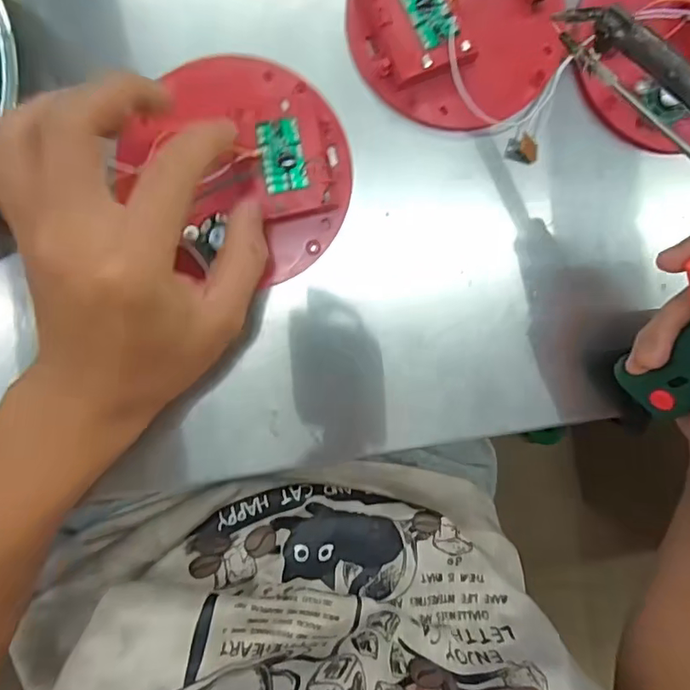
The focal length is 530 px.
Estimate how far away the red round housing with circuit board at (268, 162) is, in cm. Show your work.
Edges: (116, 171), (352, 171)
Actual size: about 12.4 cm
Size in the image = 352 - 116 = 236 px
Distance from the camera = focal length * actual size / size in the image = 530 * 12.4 / 236 = 27.8 cm
